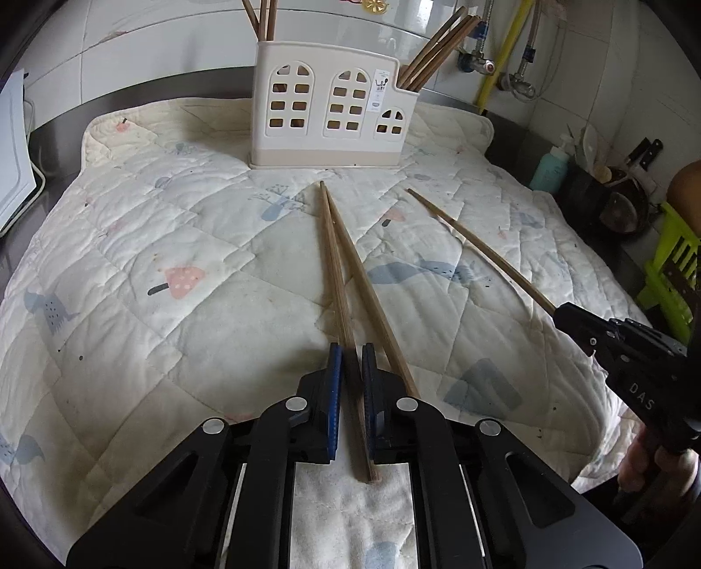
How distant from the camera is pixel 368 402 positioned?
80 millimetres

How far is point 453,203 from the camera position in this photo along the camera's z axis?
28.5 cm

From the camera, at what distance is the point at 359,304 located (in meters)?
0.156

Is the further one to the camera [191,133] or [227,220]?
[191,133]

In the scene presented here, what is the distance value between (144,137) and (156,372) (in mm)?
392

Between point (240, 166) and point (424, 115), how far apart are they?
0.350 metres

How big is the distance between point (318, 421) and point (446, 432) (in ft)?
0.120

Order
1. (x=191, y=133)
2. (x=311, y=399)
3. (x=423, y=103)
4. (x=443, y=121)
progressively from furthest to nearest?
(x=443, y=121)
(x=423, y=103)
(x=191, y=133)
(x=311, y=399)

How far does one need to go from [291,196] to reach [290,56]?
0.146m

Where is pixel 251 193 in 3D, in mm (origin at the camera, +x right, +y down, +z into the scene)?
(-92, -81, 222)

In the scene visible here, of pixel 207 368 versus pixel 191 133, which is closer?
pixel 207 368

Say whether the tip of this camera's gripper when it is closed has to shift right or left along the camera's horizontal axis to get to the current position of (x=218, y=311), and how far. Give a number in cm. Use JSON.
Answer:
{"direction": "left", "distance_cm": 7.3}

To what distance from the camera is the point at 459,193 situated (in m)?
0.314

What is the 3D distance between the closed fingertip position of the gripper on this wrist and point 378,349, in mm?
14

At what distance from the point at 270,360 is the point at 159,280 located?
0.091 meters

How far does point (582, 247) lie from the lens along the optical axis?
315mm

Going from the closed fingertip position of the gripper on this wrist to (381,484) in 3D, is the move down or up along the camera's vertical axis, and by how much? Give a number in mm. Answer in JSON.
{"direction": "down", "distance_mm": 49}

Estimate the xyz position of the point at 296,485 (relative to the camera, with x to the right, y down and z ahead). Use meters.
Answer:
(-0.023, 0.081, 0.084)

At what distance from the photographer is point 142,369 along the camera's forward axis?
0.099 m

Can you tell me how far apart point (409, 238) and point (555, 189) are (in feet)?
1.580

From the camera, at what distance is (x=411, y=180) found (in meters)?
0.308

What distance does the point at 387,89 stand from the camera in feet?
0.799

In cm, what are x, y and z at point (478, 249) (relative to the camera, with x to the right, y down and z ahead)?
(11.3, -3.1, 22.5)

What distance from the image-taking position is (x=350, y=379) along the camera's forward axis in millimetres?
119

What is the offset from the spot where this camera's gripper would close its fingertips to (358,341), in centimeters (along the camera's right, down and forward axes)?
(0.3, -0.4, 0.8)

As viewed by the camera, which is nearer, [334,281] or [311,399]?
[311,399]

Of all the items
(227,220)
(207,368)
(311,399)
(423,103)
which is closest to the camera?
(311,399)
